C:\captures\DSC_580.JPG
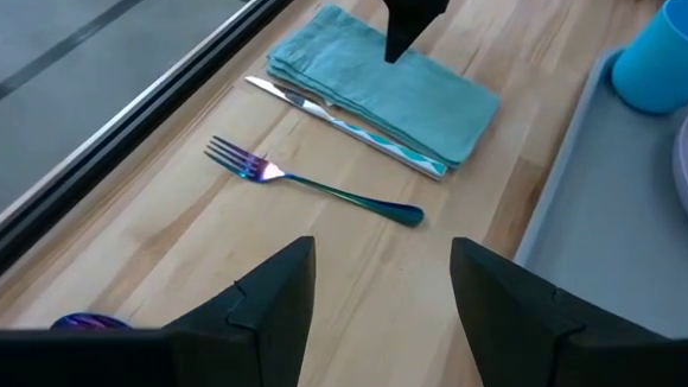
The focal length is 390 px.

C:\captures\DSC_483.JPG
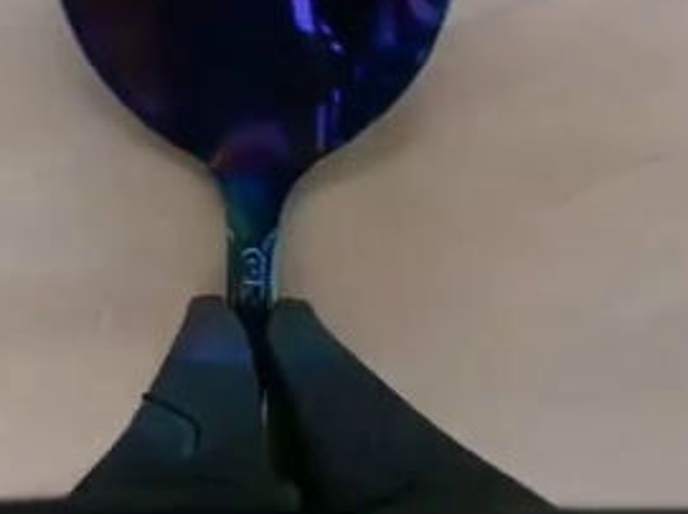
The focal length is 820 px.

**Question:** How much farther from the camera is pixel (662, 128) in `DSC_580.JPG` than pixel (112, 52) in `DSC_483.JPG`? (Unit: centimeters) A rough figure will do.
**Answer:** 32 centimeters

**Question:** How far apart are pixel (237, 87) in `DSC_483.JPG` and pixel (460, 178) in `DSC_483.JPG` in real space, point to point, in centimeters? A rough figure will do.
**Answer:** 3 centimeters

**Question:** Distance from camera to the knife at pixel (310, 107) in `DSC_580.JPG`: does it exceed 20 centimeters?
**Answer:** yes

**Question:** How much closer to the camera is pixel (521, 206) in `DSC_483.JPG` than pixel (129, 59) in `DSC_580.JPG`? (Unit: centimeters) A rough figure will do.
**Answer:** 153 centimeters

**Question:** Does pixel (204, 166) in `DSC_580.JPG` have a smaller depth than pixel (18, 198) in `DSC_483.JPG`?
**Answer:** no

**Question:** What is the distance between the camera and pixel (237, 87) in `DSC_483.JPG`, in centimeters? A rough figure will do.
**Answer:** 9 centimeters

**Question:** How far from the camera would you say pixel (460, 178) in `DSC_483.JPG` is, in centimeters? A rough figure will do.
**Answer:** 11 centimeters

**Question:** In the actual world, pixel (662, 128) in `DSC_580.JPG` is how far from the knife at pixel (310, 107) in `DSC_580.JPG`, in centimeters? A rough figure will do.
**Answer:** 39 centimeters

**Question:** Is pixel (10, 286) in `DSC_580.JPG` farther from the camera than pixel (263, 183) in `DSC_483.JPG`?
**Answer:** yes

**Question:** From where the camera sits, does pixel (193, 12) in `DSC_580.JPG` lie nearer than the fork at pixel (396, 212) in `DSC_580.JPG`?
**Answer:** no

